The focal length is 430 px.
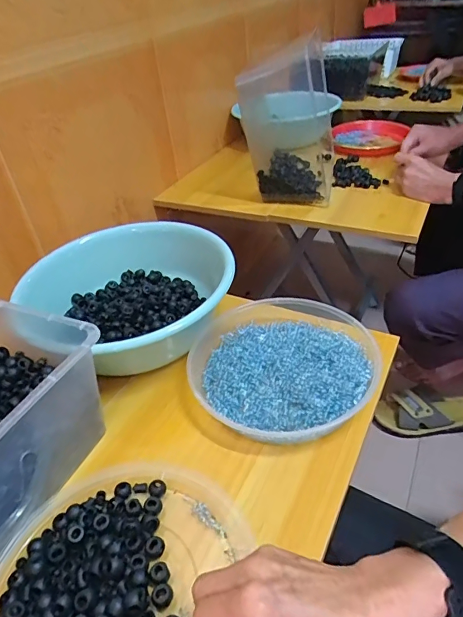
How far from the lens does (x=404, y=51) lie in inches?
72.99

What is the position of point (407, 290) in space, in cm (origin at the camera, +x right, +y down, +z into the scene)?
(31.8, -3.2, 78.4)

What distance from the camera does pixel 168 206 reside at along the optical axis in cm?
100.8

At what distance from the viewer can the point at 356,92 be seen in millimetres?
1333

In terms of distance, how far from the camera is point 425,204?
86.0 centimetres

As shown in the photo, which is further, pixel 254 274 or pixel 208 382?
pixel 254 274

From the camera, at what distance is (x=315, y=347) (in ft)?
1.823

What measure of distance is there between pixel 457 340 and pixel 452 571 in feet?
2.172

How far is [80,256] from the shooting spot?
661 mm

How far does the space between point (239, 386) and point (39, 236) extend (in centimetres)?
47.6

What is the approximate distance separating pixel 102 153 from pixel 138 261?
0.914ft

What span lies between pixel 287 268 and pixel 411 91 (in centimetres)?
69.8

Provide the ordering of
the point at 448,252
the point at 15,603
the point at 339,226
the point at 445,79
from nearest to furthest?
the point at 15,603 → the point at 339,226 → the point at 448,252 → the point at 445,79

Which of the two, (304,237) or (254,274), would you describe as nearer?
(304,237)

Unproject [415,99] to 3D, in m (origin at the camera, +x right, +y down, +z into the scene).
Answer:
(0.559, -0.635, 1.319)

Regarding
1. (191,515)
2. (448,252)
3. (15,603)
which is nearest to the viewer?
(15,603)

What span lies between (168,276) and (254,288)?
725mm

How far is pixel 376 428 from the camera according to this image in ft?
3.339

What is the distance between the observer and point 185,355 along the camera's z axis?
0.570 metres

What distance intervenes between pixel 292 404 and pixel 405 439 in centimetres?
63.0

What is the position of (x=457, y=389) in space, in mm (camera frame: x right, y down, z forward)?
(579, 208, 1111)

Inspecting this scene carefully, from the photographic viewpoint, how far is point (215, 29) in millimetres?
1092

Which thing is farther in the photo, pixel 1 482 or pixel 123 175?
pixel 123 175
